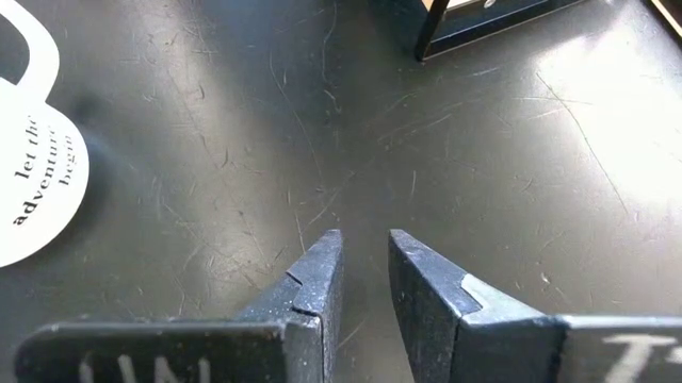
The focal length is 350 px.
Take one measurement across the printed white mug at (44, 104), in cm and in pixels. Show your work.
Real size ≈ 12.5 cm
Endpoints: (44, 28), (44, 246)
Size in pixels = 246 - 28 = 218 px
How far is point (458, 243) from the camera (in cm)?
20.8
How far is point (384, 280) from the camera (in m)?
0.201
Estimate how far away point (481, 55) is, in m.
0.244
